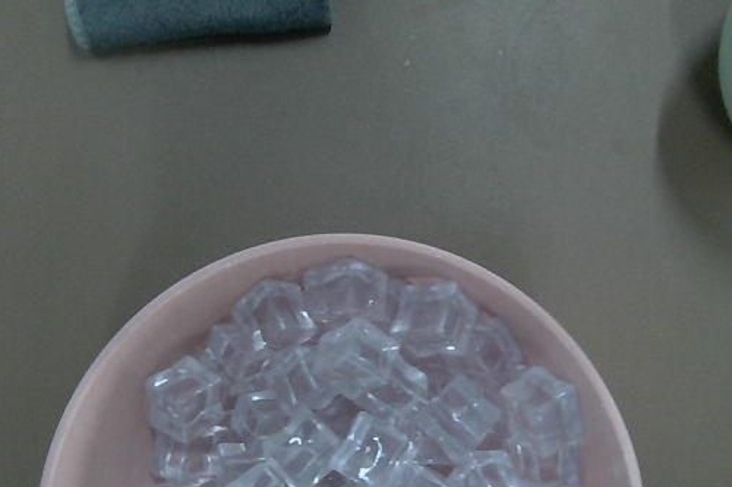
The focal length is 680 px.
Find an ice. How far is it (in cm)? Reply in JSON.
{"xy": [185, 405], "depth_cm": 26.5}
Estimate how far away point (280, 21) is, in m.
0.320
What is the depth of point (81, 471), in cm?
24.5
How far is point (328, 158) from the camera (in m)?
0.326
